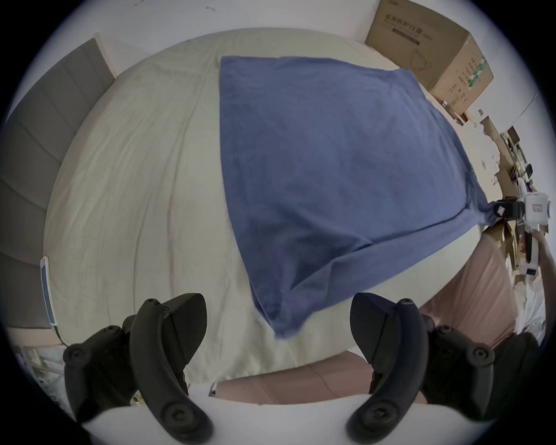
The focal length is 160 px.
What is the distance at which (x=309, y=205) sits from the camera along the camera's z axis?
0.158m

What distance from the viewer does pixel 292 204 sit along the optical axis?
15.7 centimetres

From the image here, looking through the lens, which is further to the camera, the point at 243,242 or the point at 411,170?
the point at 411,170

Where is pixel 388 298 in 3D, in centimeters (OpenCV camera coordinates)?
(12.4, 8.5, 14.5)

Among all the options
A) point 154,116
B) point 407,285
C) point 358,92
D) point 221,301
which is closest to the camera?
point 221,301

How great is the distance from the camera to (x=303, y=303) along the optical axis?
0.135 meters

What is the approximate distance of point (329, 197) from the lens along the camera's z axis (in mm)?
162

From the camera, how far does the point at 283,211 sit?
0.508 feet

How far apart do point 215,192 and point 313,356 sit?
192 millimetres

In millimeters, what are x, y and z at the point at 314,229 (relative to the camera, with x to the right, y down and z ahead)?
(34, 5, 153)

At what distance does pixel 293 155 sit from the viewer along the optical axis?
6.76 inches

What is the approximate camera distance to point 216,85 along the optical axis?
8.12 inches

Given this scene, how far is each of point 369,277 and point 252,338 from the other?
0.422 ft

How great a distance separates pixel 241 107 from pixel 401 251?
10.94 inches

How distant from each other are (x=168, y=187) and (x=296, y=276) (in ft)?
0.535

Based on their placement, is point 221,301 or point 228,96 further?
point 228,96

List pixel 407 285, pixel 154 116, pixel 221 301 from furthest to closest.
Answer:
pixel 154 116 > pixel 407 285 > pixel 221 301

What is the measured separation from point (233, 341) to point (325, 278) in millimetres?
104

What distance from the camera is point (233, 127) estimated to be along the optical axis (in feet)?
0.585

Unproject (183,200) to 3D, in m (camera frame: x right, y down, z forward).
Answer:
(-0.097, -0.024, 0.151)

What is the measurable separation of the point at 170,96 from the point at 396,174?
39.7cm

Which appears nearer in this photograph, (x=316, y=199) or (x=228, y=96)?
(x=316, y=199)

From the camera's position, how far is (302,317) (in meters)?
0.133
